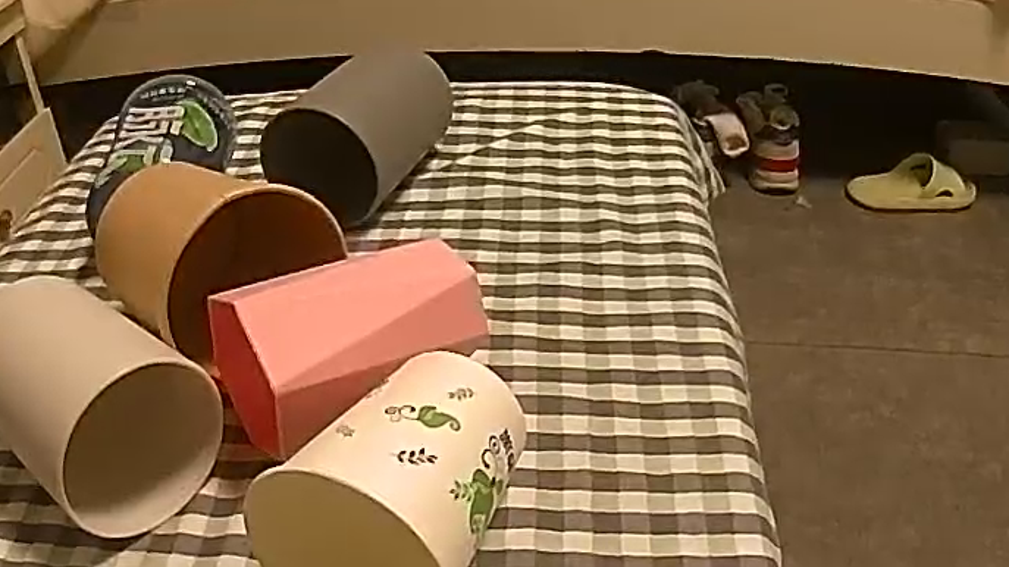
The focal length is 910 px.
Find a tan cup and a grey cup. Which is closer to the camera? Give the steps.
Tan cup: at (150, 419), depth ≈ 32.7 cm
Grey cup: at (363, 127), depth ≈ 42.2 cm
Comparison: 32.7 < 42.2
Closer: tan cup
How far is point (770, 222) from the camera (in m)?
1.341
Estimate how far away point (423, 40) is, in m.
1.267
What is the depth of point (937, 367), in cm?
108.0
